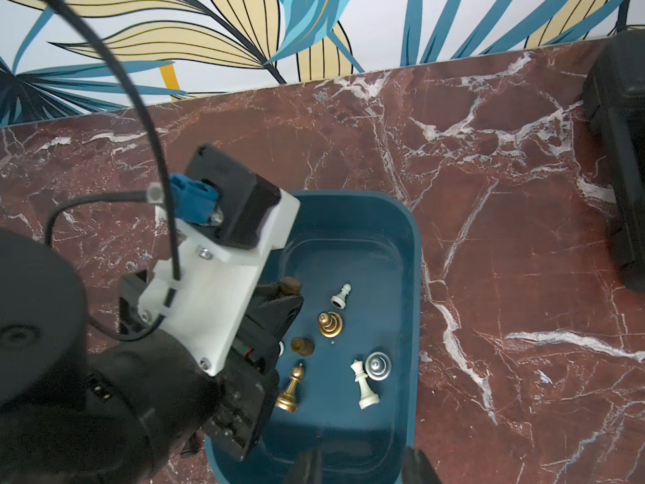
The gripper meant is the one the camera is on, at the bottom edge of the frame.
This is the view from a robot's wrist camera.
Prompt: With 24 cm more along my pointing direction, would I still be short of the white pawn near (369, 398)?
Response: no

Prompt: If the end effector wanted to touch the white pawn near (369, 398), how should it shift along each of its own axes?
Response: 0.7 cm right; 13.4 cm down; 15.7 cm forward

